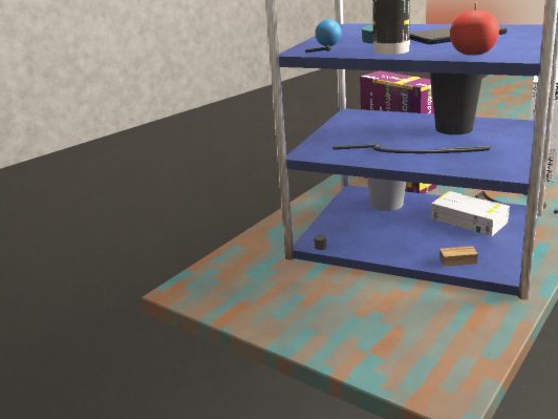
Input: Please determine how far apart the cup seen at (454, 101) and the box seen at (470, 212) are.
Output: 19.2cm
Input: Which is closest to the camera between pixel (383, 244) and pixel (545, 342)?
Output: pixel (383, 244)
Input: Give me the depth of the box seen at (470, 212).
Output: 103.8cm
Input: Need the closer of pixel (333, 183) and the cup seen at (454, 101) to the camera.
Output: the cup seen at (454, 101)
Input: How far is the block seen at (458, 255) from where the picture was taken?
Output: 94.4cm
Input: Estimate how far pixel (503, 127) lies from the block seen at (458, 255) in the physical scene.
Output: 24.4cm
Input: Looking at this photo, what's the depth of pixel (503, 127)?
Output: 102.4cm
